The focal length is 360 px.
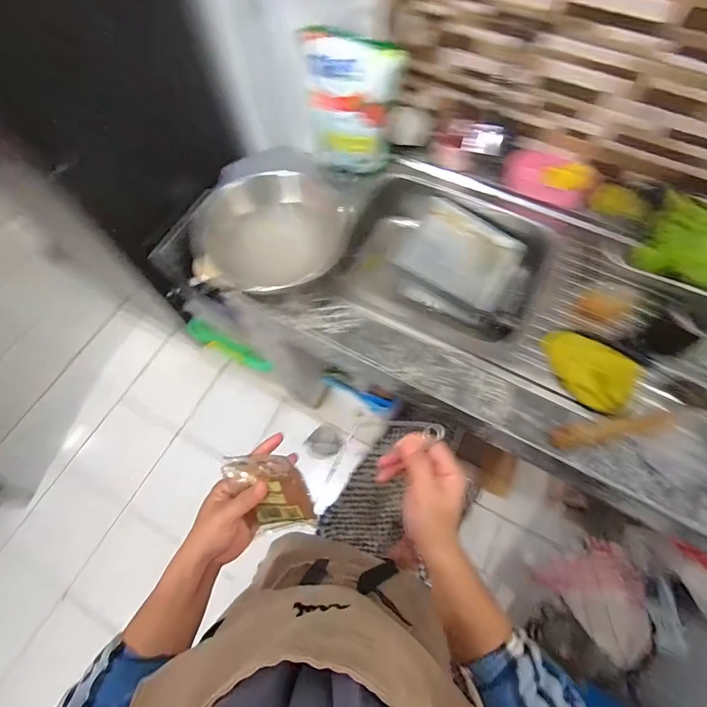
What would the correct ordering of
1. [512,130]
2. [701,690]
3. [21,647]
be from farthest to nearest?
[21,647], [701,690], [512,130]

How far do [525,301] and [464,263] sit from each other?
0.160 metres

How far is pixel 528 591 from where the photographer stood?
1.154 metres

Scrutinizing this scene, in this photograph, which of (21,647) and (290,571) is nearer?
(290,571)

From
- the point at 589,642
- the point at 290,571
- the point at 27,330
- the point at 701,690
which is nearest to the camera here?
the point at 290,571

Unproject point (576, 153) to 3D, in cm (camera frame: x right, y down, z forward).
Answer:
(46.0, -41.3, 75.3)

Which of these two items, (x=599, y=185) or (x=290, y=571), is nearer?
(x=290, y=571)

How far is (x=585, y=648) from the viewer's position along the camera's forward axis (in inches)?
35.10

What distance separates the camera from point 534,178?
0.815 metres

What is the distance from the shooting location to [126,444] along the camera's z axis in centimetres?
142.6

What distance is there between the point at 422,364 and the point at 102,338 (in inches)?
63.31

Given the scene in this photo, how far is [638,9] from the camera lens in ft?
1.814

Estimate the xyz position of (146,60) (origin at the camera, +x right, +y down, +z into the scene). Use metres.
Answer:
(-0.615, -0.871, 1.083)

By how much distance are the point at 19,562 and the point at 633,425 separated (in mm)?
1875

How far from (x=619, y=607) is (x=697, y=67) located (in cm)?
111.8

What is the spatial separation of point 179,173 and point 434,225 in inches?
43.72

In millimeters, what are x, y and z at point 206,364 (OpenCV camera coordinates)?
(-596, 43, 1479)

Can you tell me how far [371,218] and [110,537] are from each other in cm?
139.3

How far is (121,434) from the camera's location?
1.442 meters

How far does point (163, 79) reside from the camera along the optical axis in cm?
114.5

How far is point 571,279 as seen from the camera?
0.720 meters

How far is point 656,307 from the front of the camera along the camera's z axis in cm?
60.4

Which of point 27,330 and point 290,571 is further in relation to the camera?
point 27,330
